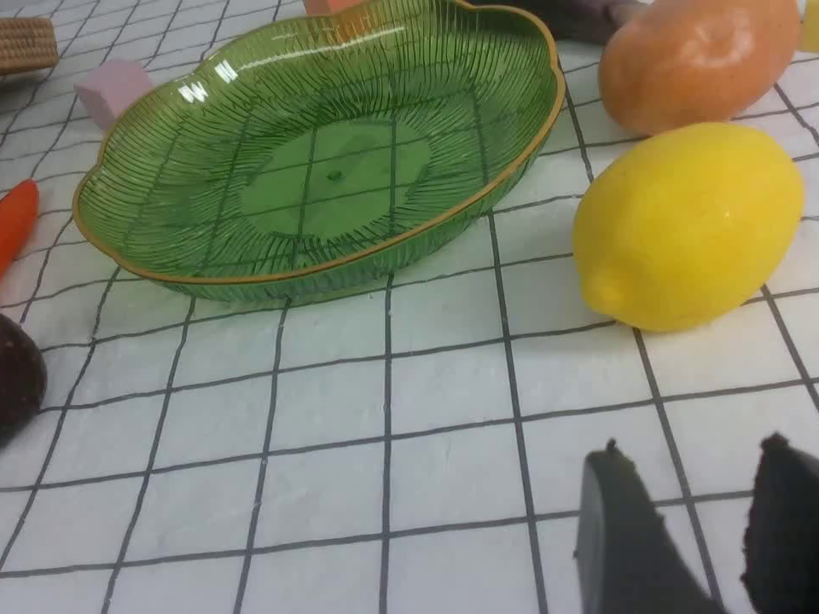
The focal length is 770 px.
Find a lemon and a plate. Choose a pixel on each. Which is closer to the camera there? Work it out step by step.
Lemon: at (690, 210), depth ≈ 24.2 cm
Plate: at (299, 167), depth ≈ 43.0 cm
Compare the depths: 24.2 < 43.0
Closer: lemon
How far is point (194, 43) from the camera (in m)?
0.591
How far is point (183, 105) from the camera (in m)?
0.460
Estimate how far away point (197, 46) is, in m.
0.586
